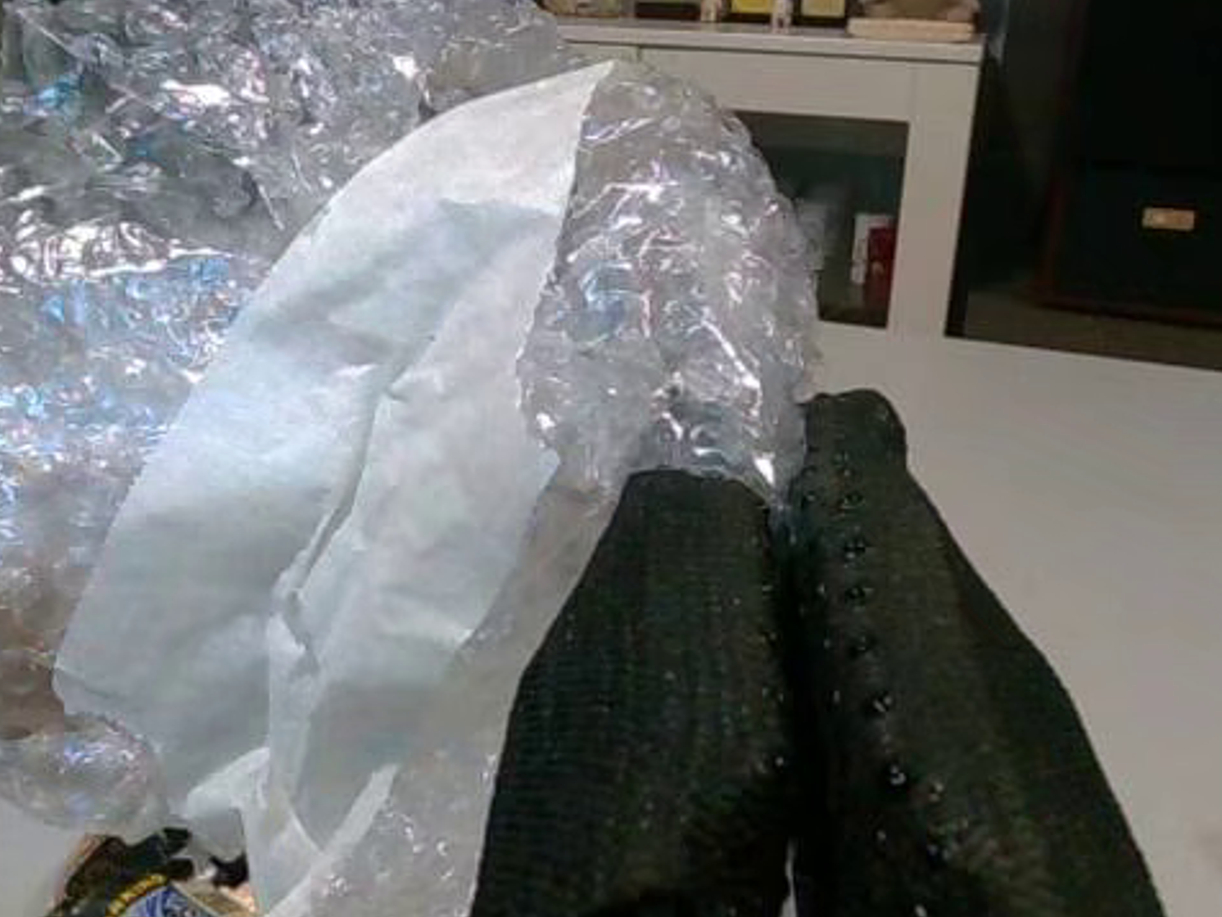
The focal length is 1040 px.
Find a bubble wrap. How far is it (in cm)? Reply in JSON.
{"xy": [175, 124], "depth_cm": 12.2}
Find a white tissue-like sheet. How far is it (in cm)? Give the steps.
Location: (317, 535)
Edges: (170, 802), (575, 72)
Size in the image = √((575 - 170)² + (802 - 72)²) = 835 px
Real size ≈ 9.6 cm
Depth = focal length × real size / size in the image = 1040 × 9.6 / 835 = 12.0 cm
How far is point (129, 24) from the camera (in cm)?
12.5
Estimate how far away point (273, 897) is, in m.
0.109
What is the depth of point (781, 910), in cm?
6.0
